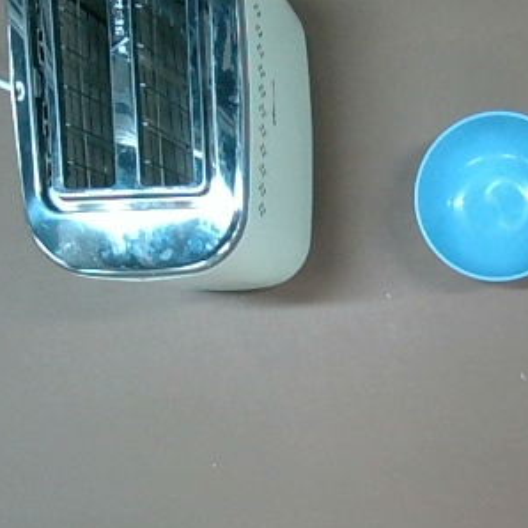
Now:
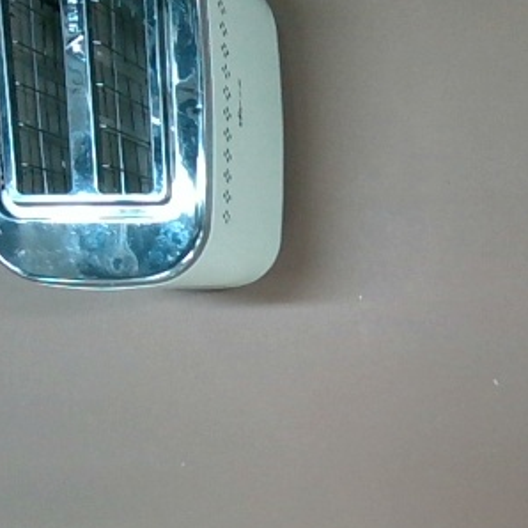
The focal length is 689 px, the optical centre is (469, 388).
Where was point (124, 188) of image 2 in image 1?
[164, 183]
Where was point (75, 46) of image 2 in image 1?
[120, 48]
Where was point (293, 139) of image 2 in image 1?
[322, 144]
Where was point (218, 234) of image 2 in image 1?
[254, 226]
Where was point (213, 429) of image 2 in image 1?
[244, 430]
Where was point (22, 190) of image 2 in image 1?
[68, 185]
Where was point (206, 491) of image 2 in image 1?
[237, 492]
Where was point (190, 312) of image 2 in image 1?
[222, 315]
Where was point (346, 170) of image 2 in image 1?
[373, 173]
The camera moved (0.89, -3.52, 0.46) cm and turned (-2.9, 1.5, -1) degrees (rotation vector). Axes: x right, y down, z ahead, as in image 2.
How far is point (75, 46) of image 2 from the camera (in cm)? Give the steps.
Same point in image 1: (120, 48)
Lens distortion: too large to triangulate
Depth ≈ 41.4 cm
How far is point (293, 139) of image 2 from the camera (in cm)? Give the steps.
Same point in image 1: (322, 144)
Lens distortion: small
Without the rotation = (322, 144) rotated by (2.9, -1.5, 1) degrees = (305, 100)
Disparity in y = 100 − 139 = -39 px
Pixels from centre = 100 − 388 = -288 px
Depth = (focal length × move down − pixels from centre × move ahead) / disparity = (689 × (-3.52) − (-288) × 0.46) / (-39) = (-2425.28 − (-132.48)) / (-39) = -2292.8 / (-39) = 58.8 cm
